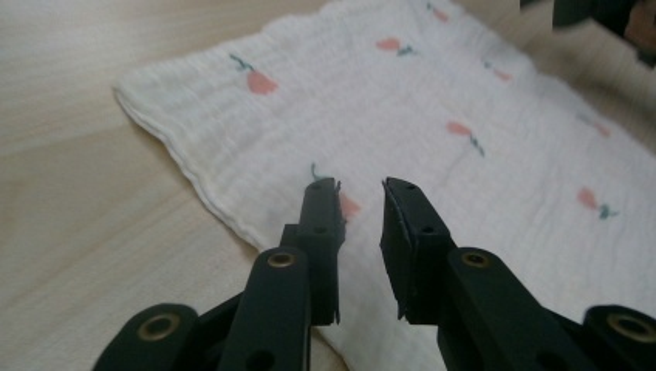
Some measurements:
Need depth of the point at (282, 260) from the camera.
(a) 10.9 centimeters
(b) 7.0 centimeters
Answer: b
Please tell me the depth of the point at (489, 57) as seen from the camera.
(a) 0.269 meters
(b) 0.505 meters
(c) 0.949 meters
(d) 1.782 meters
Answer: a
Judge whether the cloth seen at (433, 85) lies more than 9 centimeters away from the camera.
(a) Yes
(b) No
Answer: a
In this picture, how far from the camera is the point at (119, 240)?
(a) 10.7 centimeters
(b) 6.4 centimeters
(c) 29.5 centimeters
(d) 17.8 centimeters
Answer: a
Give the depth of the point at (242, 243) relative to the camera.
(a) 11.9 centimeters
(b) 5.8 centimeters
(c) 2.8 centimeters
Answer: a
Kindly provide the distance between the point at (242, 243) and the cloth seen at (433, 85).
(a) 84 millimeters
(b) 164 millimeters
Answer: b
